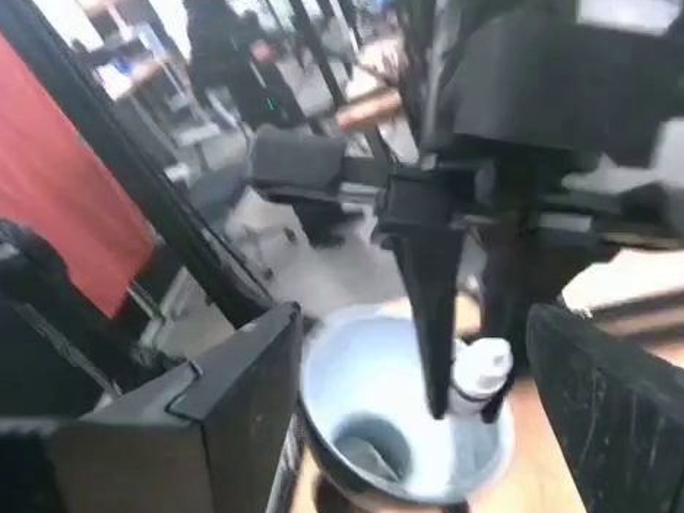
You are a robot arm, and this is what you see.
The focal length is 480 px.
(1) Not the pixel distance, the real one: how far is the surface at column 92, row 250 from the surface at column 70, row 395?
Solution: 95 centimeters
(2) How far does the camera sit from the surface at column 92, row 250?
Solution: 307 centimeters
(3) Need the closer of the surface at column 70, row 395 and the surface at column 439, row 471 to the camera.
Solution: The surface at column 439, row 471
(4) Tell me the distance between the surface at column 518, row 456 and the surface at column 564, row 377.
Solution: 56 centimeters
(5) Work out how far the surface at column 564, row 377 is from the camera's viewpoint.
Solution: 9 centimeters
(6) Please compute the straight-line distance between the surface at column 497, row 161 and the surface at column 244, row 408.
Solution: 14 centimeters
(7) Depth of the surface at column 518, row 456 from the viewer?
Solution: 57 centimeters
(8) How far is the surface at column 497, row 161 beyond the surface at column 244, row 408 as seen from the camera?
Solution: 10 centimeters
